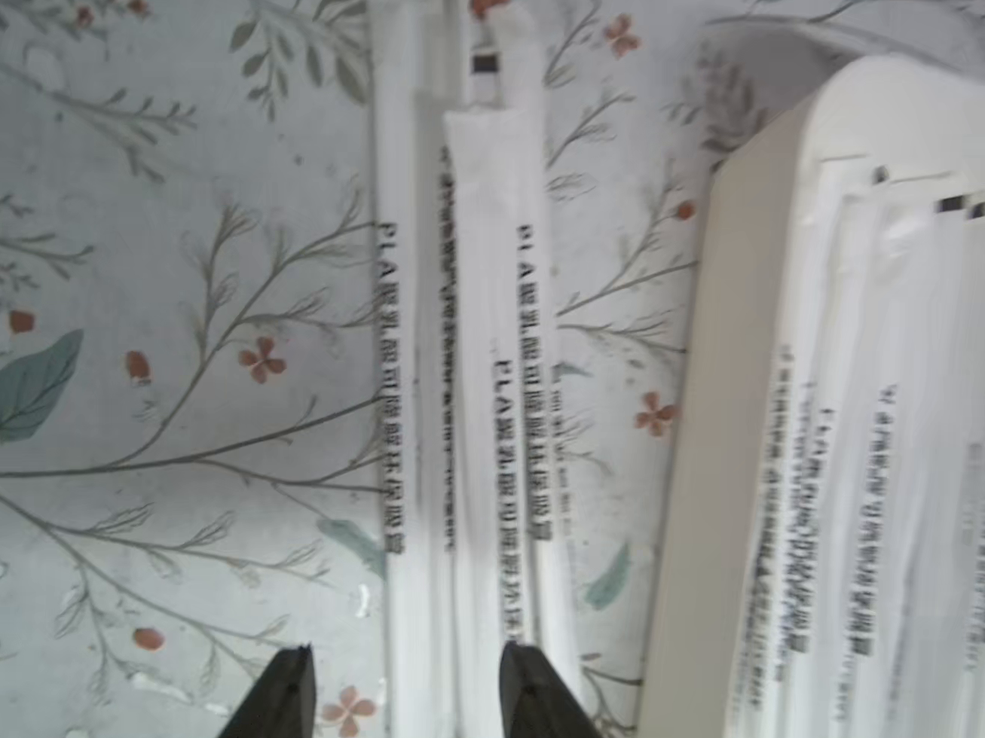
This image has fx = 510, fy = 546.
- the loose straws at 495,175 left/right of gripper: right
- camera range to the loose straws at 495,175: 14.5 centimeters
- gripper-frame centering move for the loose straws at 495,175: 2.1 centimeters right, 7.4 centimeters up
